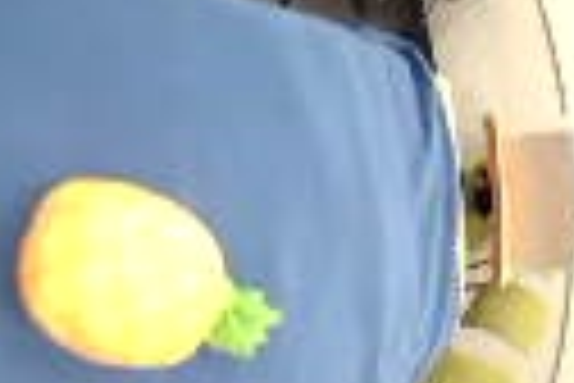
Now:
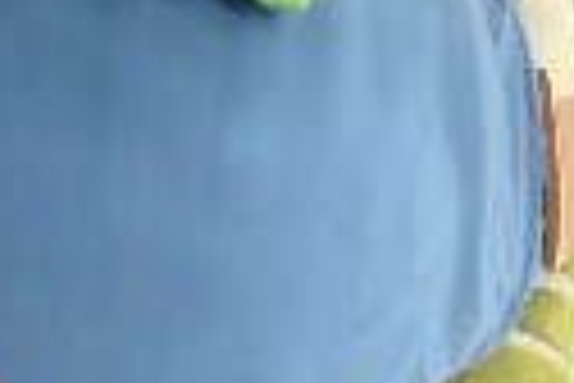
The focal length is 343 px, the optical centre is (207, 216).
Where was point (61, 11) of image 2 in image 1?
out of view
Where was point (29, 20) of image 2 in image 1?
out of view
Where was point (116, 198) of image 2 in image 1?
out of view
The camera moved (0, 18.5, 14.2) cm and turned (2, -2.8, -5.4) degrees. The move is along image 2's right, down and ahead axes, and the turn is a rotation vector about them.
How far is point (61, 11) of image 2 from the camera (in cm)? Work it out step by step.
In image 1: out of view, so can't triangulate
Estimated depth: about 7.8 cm
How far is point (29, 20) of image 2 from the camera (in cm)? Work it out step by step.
In image 1: out of view, so can't triangulate
Estimated depth: about 7.4 cm
